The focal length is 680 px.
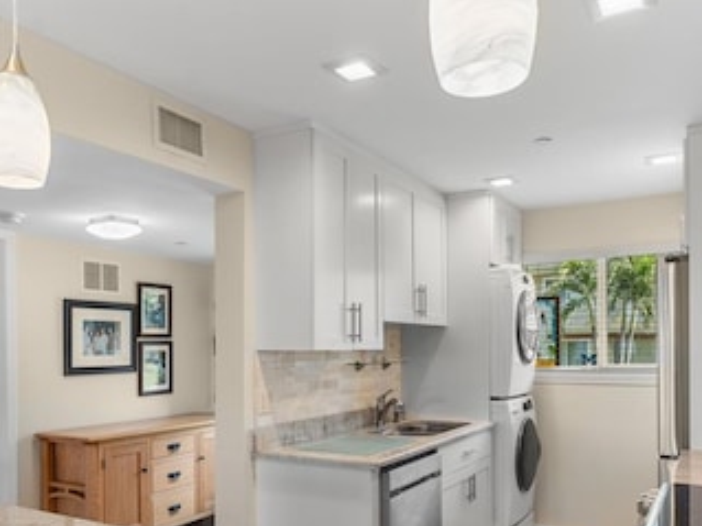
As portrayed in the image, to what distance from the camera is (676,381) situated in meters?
3.33

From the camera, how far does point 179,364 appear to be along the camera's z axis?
583 cm

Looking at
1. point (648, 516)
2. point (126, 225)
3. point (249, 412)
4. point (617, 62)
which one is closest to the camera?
point (648, 516)

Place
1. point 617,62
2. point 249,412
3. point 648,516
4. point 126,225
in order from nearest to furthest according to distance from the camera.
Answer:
point 648,516
point 617,62
point 249,412
point 126,225

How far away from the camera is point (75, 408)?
4786 mm

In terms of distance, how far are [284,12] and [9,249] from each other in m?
3.12

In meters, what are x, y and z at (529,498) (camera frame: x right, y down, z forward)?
(1.23, 1.64, 4.59)

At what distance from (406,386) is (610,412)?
1409 mm

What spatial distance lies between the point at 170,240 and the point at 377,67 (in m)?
2.84

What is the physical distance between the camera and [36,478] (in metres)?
4.38

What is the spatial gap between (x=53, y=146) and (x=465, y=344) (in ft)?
9.55

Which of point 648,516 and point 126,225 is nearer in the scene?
point 648,516

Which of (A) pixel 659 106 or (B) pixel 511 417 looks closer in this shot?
(A) pixel 659 106

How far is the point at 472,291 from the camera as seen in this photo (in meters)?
4.54

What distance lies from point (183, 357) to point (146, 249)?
1.06m

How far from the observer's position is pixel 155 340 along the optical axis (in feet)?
18.3

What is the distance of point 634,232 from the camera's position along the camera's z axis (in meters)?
4.79

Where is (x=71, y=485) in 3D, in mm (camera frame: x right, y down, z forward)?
(-1855, 1472, 4246)

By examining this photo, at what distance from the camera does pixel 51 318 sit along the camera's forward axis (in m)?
4.69

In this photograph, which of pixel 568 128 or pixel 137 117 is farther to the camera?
pixel 568 128

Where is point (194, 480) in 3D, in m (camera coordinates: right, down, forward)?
(-1.19, 1.66, 4.93)

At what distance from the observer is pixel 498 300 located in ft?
14.6

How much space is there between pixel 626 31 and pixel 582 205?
9.05 ft
